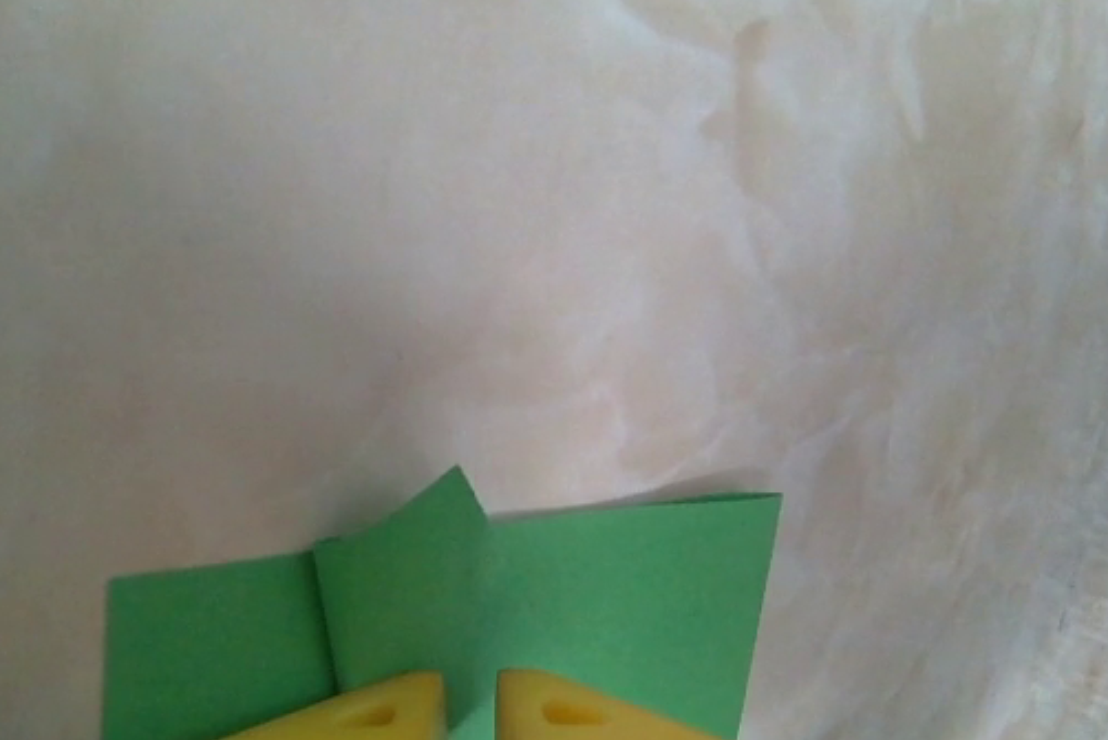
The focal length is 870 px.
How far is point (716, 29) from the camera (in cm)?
10.6
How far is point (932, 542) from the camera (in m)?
0.184
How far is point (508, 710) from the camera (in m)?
0.080
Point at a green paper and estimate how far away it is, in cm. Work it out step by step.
Location: (217, 650)
Endpoints: (107, 679), (324, 639)
Span in pixels = √((324 - 107)² + (679 - 639)²) = 221 px
Physical span ≈ 2.0 cm
Distance = focal length · physical span / span in pixels = 870 · 2.0 / 221 = 7.9 cm
